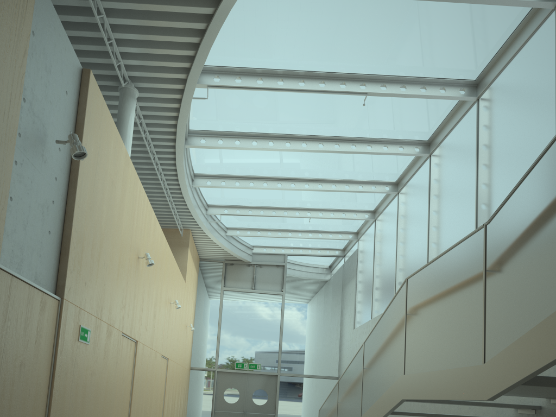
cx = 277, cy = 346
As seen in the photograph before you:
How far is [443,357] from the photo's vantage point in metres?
3.79

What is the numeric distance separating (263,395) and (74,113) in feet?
37.1

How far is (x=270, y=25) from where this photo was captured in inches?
223

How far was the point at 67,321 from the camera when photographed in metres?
3.95

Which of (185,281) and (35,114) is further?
(185,281)

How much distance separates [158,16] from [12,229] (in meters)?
3.39

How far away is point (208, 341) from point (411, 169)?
793cm

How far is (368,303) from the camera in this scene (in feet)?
39.3

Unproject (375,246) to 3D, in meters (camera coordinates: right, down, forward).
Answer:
(2.48, -2.55, 11.74)

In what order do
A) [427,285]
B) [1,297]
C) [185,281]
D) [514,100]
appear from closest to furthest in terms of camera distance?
[1,297] → [427,285] → [514,100] → [185,281]

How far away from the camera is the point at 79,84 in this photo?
4023 millimetres

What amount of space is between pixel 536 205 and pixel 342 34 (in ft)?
14.7

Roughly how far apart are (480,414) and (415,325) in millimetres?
2372

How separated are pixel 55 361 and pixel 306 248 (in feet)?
40.1

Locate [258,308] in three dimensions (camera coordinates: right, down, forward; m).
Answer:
(-0.64, -1.22, 14.85)

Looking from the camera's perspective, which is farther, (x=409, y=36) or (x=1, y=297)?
(x=409, y=36)

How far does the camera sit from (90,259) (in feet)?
14.5

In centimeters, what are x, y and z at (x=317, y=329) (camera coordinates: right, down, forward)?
(128, -54, 1495)

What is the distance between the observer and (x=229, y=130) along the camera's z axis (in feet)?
26.4

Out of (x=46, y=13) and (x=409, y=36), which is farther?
(x=409, y=36)

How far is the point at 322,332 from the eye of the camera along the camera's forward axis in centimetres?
1496

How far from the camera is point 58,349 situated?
12.5 feet

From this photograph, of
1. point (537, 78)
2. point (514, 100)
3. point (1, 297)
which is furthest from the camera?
point (514, 100)
